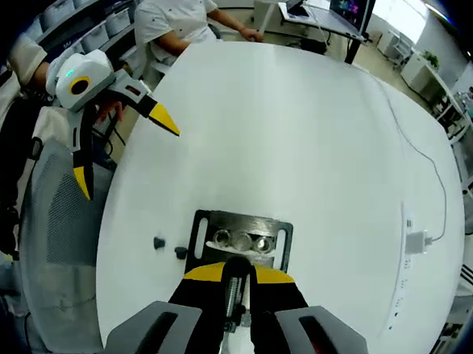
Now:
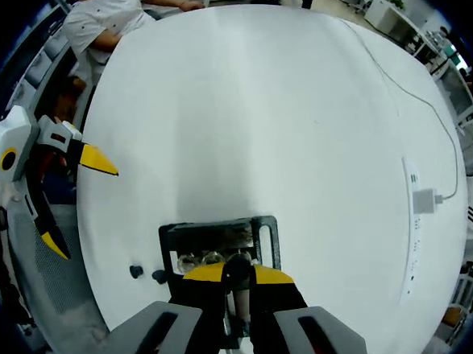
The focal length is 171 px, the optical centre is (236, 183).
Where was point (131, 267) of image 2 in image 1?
[155, 238]
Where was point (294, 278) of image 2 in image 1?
[294, 278]
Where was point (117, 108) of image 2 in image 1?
[178, 104]
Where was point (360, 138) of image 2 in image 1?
[369, 179]
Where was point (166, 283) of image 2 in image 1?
[184, 261]
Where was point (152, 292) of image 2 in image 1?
[168, 266]
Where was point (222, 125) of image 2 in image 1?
[266, 145]
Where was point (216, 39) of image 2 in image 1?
[272, 74]
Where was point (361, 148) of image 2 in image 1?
[368, 187]
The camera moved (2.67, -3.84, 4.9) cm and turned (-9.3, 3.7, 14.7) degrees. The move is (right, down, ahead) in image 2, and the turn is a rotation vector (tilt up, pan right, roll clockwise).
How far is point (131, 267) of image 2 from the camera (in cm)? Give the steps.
In image 1: (155, 238)
Lens distortion: too large to triangulate
Depth ~ 17.2 cm
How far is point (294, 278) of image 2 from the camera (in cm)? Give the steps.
In image 1: (294, 278)
Lens distortion: too large to triangulate
Depth ~ 17.6 cm
